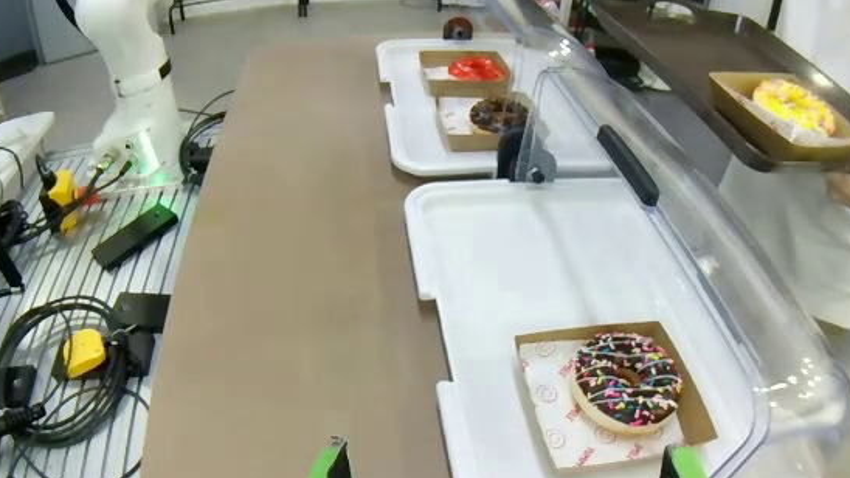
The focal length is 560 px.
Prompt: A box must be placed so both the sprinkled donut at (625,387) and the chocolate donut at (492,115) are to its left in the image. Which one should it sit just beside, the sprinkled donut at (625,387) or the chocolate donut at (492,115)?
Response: the sprinkled donut

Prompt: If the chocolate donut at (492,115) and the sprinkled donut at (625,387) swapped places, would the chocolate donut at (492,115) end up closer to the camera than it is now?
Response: yes

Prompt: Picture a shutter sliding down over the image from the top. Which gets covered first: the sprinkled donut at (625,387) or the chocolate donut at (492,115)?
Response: the chocolate donut

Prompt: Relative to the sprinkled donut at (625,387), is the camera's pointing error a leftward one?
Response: yes

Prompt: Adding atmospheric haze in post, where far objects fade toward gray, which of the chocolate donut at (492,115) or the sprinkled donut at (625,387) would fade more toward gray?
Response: the chocolate donut

